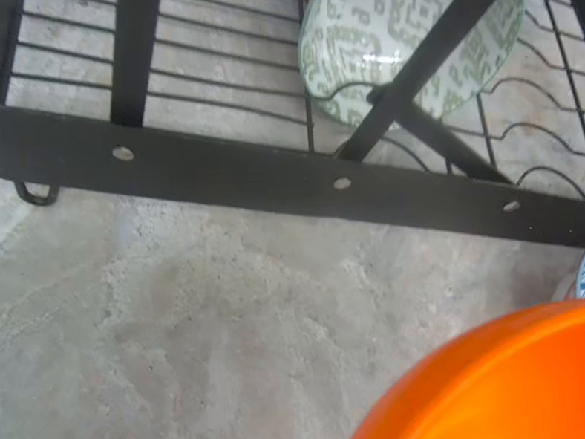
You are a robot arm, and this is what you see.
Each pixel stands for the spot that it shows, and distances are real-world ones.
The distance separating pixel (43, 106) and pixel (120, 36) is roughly 12.6cm.
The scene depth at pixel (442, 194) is 25.3cm.
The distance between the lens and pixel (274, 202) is 25.2cm.
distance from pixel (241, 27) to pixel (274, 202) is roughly 13.3cm
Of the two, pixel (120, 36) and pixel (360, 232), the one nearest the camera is pixel (120, 36).
